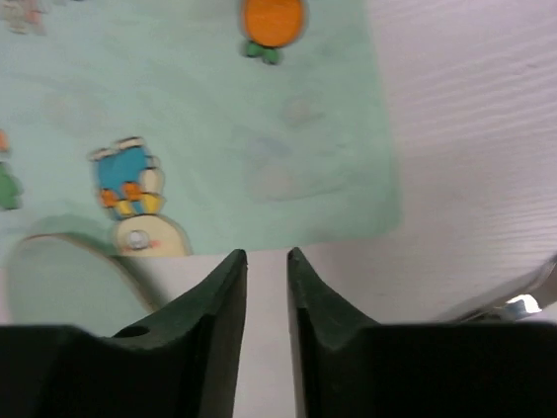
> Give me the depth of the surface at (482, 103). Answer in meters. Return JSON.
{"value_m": 0.179}
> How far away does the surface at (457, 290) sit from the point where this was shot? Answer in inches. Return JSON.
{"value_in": 8.3}
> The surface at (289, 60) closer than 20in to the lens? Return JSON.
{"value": true}
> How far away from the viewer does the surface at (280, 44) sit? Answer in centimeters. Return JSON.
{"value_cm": 20.8}
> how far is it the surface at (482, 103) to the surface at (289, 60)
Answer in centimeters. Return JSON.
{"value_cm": 9.8}
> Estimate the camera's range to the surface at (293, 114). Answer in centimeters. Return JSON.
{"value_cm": 21.8}
